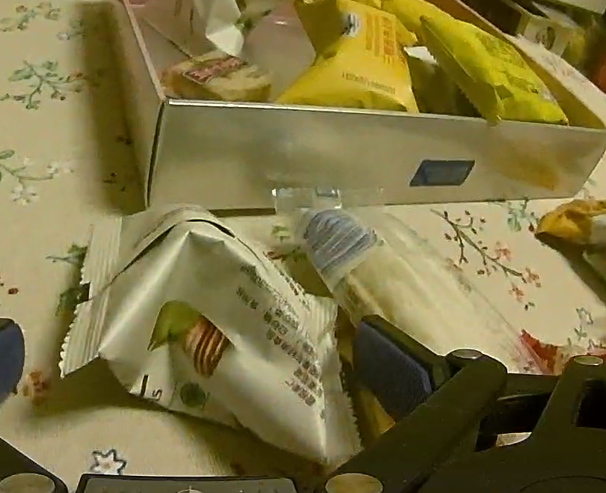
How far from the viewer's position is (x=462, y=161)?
0.232 metres

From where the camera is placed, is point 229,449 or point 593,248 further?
point 593,248

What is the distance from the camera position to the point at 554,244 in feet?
0.836

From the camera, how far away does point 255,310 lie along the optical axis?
12.9 cm

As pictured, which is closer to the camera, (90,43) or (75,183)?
(75,183)

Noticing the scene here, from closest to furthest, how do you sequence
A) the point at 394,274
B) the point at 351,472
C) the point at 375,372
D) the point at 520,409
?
the point at 351,472 < the point at 520,409 < the point at 375,372 < the point at 394,274

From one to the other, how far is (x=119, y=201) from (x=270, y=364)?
4.00 inches

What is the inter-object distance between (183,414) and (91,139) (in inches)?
5.06

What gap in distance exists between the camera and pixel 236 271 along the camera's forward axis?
127mm

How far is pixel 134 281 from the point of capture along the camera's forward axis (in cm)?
12.0

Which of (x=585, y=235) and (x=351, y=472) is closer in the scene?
(x=351, y=472)

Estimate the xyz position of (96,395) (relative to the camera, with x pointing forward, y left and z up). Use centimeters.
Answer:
(14.3, 5.5, -4.2)

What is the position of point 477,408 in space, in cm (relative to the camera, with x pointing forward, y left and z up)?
(8.6, -2.9, -2.6)

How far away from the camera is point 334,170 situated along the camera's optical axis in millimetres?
208

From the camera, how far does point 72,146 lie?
0.212 m

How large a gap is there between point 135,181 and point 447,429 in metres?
0.164

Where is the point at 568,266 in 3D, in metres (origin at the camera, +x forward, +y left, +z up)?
(0.245, -0.128, -0.012)

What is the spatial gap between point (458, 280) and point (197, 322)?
9.6 cm

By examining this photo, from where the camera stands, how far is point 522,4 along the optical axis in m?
1.380

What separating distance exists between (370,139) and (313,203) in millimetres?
32

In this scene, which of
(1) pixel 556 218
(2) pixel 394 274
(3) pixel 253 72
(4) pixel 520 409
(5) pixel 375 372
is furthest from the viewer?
(1) pixel 556 218

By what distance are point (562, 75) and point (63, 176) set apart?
1.518 feet

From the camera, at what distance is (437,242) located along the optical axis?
227 mm
